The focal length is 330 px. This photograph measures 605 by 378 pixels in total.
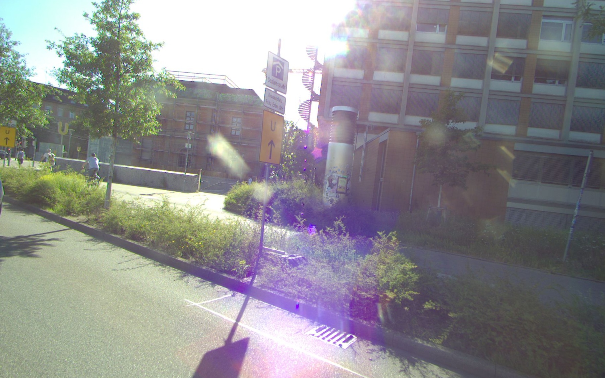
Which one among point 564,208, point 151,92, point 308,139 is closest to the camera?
point 151,92

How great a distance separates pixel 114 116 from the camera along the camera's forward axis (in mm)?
8518

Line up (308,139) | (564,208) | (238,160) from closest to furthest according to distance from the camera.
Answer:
1. (564,208)
2. (308,139)
3. (238,160)

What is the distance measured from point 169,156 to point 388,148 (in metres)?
34.2

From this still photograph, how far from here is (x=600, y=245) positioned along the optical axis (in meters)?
9.56

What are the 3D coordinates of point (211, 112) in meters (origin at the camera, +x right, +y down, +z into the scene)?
(-11.86, -9.69, 43.59)

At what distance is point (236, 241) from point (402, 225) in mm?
9192

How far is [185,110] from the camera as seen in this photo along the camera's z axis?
44.0m

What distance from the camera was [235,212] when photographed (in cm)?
1432

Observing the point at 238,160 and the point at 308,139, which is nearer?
the point at 308,139

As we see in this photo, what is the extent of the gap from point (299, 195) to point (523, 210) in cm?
1257

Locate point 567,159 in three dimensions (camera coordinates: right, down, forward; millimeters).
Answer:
(13498, -1461, 16943)

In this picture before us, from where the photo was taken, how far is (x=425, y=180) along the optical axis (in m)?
17.9

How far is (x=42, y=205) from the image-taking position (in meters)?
10.1

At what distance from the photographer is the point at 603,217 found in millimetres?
16561

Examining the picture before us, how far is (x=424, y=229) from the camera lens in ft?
40.7

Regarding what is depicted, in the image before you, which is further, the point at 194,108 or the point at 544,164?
the point at 194,108

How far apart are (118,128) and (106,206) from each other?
2.09 metres

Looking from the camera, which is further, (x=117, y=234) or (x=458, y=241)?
(x=458, y=241)

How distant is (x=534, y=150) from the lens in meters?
17.0

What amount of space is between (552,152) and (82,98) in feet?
66.6

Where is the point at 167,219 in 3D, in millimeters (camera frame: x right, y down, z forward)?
(-2877, 638, 7067)

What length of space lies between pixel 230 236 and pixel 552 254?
356 inches
